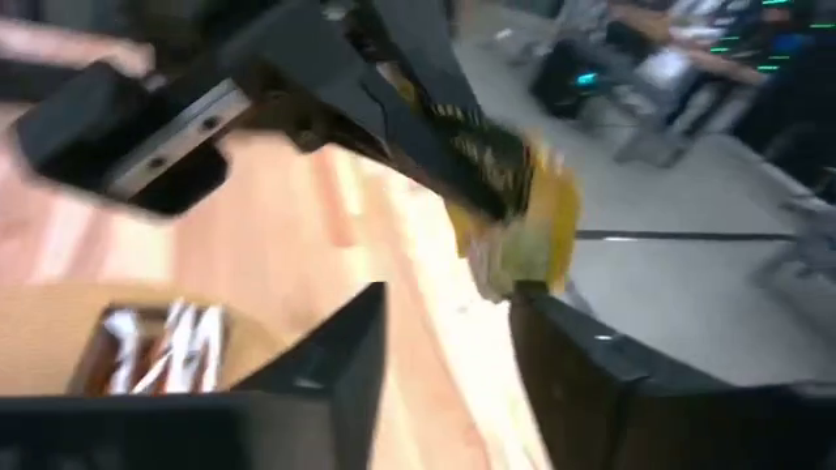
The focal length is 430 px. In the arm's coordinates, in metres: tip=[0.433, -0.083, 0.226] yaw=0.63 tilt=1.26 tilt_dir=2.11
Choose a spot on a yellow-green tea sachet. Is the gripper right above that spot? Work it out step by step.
Yellow-green tea sachet: at (523, 214)
Spot straight below the gripper: below the picture
Gap right in the picture ≈ 0.010 m
Gap up in the picture ≈ 0.012 m
Picture right, in the arm's axes = (cos(yaw), sin(yaw)) = (cos(0.63), sin(0.63)) = (0.808, 0.589)
Picture up, in the arm's axes = (-sin(yaw), cos(yaw)) = (-0.589, 0.808)
Move = gap right * picture right + gap up * picture up = 0.010 * (0.808, 0.589) + 0.012 * (-0.589, 0.808) = (0.001, 0.016) m
Goal = tip + move = (0.433, -0.083) + (0.001, 0.016) = (0.434, -0.067) m
Distance to move = sqrt(0.001^2 + 0.016^2) = 0.016 m
Lined up (within 0.02 m)? 0.016 < 0.02, so yes
